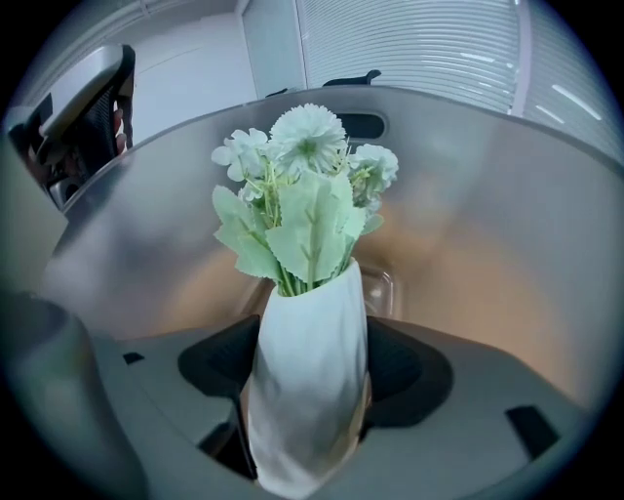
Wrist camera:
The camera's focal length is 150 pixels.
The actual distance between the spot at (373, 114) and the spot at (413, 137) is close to sixteen centimetres.
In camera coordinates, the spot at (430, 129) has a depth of thirty-seven centimetres.
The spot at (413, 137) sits thirty-nine centimetres from the camera.
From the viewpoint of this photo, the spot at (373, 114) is thirty-eight centimetres away.
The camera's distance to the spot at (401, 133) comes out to thirty-eight centimetres.
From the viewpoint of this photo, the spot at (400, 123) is thirty-nine centimetres away.
